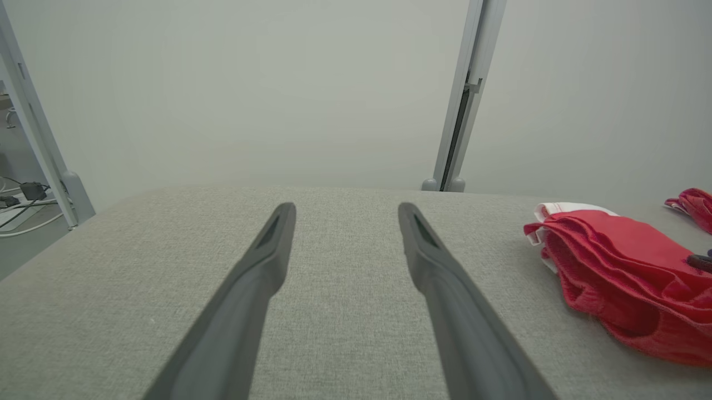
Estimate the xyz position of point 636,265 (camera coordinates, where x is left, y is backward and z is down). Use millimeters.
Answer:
(-199, -181, 39)

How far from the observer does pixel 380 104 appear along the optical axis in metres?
0.678

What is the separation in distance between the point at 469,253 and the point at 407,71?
515 mm

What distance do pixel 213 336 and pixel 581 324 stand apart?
27.7cm

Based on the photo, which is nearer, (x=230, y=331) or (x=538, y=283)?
(x=230, y=331)

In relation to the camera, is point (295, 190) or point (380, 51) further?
point (380, 51)

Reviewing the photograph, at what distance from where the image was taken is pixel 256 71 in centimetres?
64.1

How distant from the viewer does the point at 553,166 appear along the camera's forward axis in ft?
2.524

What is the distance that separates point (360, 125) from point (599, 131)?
0.654 metres

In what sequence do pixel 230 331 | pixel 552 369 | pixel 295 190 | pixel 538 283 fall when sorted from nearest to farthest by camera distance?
pixel 230 331, pixel 552 369, pixel 538 283, pixel 295 190

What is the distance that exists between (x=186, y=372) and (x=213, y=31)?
2.492 feet

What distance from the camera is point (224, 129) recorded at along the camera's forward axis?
0.714 metres

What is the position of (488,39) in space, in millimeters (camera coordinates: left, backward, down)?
(-307, -607, -395)

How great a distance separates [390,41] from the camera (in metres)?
0.607

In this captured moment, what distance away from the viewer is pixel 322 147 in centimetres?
73.7

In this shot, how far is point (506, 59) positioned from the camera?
0.625 meters

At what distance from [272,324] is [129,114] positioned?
0.801 meters

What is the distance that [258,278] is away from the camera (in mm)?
74

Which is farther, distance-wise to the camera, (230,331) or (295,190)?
(295,190)

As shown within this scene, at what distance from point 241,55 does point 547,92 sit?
0.753 m

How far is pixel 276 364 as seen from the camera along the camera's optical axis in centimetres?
18.1

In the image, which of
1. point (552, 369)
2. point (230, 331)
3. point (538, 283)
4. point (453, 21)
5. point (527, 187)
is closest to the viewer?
point (230, 331)

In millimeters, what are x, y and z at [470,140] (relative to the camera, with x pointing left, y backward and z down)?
(-316, -734, -194)
